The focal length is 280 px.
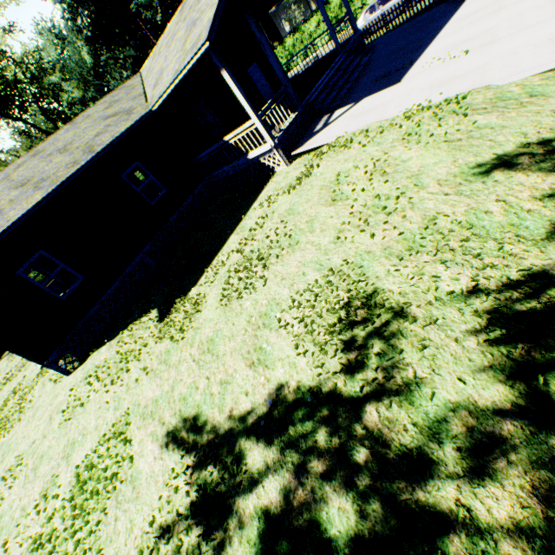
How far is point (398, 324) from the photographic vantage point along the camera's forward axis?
3744 mm

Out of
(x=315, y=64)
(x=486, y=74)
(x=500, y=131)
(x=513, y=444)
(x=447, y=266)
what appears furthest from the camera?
(x=315, y=64)

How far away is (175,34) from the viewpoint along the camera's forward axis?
11617mm

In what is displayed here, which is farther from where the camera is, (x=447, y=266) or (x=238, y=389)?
(x=238, y=389)

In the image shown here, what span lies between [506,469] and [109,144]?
12624 millimetres

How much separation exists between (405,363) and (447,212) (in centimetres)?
263

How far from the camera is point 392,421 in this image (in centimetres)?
312

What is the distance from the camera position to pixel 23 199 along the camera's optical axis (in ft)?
29.7

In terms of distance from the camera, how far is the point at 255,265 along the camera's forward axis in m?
6.61

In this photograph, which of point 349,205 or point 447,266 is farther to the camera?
point 349,205

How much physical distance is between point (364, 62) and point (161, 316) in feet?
45.9

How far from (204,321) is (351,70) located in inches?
497

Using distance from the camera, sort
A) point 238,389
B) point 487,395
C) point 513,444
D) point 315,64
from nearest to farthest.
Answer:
point 513,444 → point 487,395 → point 238,389 → point 315,64

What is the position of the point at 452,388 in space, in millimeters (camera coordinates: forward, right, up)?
(3078, 1938, -1236)

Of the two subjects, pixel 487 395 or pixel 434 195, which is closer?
pixel 487 395

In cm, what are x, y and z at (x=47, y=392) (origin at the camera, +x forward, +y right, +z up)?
(1048, -869, -434)

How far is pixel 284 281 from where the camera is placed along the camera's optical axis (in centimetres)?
568

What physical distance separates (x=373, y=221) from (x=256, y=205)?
5.78 meters

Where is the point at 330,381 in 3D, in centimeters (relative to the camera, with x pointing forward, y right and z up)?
(382, 73, -144)

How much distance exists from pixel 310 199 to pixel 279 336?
13.0 ft

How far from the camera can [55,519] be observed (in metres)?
5.17

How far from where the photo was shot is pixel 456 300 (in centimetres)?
361

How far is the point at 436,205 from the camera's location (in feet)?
15.3
